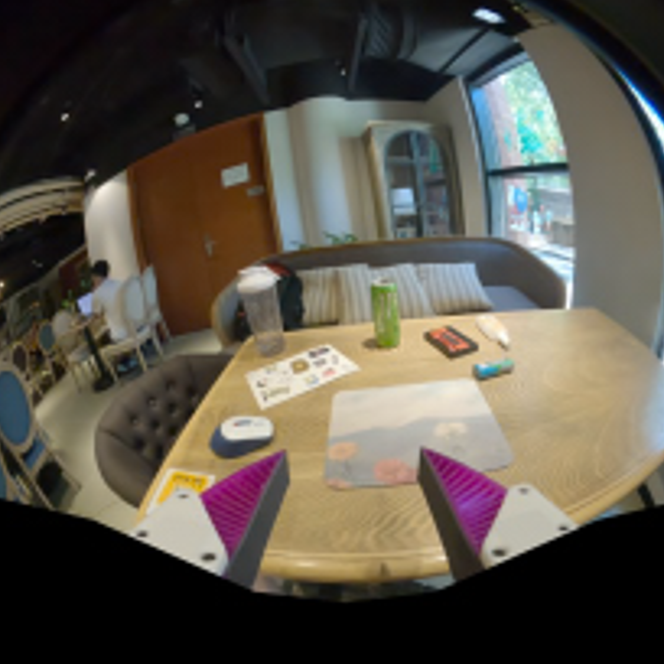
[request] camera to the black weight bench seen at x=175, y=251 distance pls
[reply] I can't tell, because I don't see any black weight bench.
[request] Looking at this photo, what's the depth of the pale rectangular mat seen at x=405, y=428?
[reply] 1.3 feet
[request] Camera-to-point at x=203, y=330 range?
[reply] 11.0 feet
